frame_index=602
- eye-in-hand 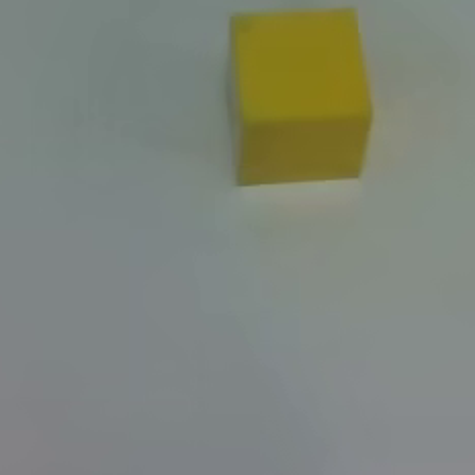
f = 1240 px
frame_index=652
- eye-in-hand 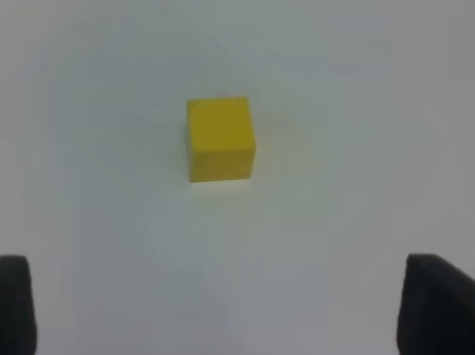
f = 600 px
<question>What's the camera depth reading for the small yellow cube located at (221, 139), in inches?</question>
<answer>14.2 inches</answer>
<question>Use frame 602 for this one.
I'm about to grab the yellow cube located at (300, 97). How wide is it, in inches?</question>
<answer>1.6 inches</answer>
